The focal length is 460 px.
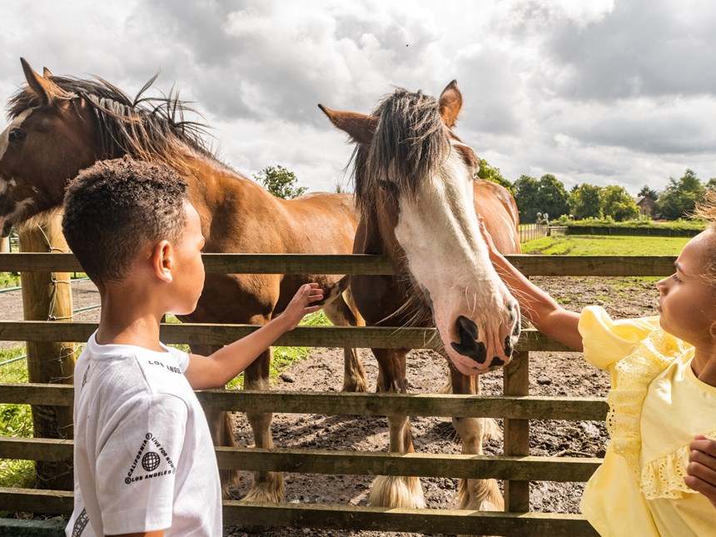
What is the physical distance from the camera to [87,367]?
116 cm

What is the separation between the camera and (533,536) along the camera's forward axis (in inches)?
95.6

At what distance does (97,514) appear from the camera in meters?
1.13

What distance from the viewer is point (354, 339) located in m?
2.42

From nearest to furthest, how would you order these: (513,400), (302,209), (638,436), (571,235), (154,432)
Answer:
(154,432) → (638,436) → (513,400) → (302,209) → (571,235)

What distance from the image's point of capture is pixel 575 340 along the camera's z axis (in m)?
1.92

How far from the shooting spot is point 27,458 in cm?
273

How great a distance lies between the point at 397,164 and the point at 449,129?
0.65m

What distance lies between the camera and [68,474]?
10.4 ft

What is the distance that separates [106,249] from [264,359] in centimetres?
222

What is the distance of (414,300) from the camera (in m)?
2.51

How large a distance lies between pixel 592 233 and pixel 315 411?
70.4 m

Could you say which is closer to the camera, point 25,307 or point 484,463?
point 484,463

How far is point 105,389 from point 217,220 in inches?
88.1

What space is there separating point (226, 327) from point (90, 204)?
55.4 inches

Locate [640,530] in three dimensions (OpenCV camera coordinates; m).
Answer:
(0.83, 0.77, 1.36)

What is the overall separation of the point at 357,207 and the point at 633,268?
153cm

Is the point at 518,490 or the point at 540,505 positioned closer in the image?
the point at 518,490

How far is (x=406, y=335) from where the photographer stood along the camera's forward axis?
2.36 m

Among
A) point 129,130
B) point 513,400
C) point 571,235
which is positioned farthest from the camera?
point 571,235

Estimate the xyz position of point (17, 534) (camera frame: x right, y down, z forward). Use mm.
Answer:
(-2005, 1567, 2710)

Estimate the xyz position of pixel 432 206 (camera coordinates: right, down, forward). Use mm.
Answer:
(343, -284, 2126)
